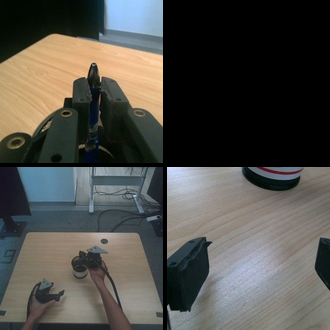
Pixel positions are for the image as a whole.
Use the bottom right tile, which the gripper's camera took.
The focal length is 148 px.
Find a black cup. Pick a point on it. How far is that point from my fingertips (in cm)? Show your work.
Where the fingertips would meet: at (266, 251), depth ≈ 11.2 cm
Black cup: at (273, 176), depth ≈ 17.6 cm
Forward = object depth - fingertip depth = 17.6 - 11.2 = 6.4 cm
Right of the fingertips ≈ 1.4 cm
Down from the fingertips ≈ -8.8 cm
Straight-line distance = sqrt(forward^2 + right^2 + down^2) = sqrt(6.4^2 + 1.4^2 + (-8.8)^2) = 11.0 cm
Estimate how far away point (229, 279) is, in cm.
12.0
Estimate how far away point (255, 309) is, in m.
0.111
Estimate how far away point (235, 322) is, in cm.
10.4
